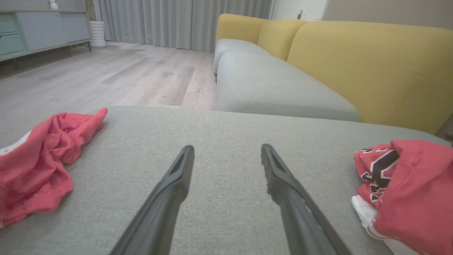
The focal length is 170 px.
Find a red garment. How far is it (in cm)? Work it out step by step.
Position in the image: (405, 168)
Edges: (403, 140), (403, 243)
Size in the image = 243 - 140 = 103 px
Actual size ~ 10.6 cm
Distance from the camera = focal length * actual size / size in the image = 170 * 10.6 / 103 = 17.5 cm
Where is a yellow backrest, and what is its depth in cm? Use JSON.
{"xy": [383, 63], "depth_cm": 66.9}
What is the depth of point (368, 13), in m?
1.097
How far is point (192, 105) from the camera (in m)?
1.323
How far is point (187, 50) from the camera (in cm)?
332.4
